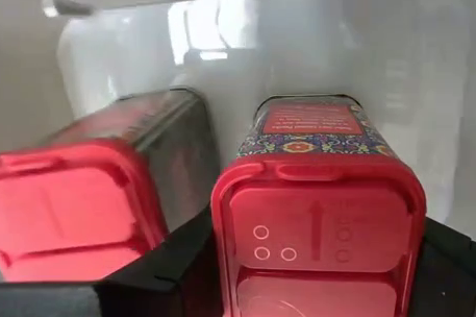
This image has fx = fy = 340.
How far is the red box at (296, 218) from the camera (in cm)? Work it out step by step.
Real span ≈ 4.5 cm
Endpoints: (214, 218), (423, 218)
Apparent span = 423 - 214 = 209 px
Distance = focal length × real span / apparent span = 340 × 4.5 / 209 = 7.3 cm
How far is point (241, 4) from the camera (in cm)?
13.7
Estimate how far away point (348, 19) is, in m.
0.138
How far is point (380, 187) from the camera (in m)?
0.069
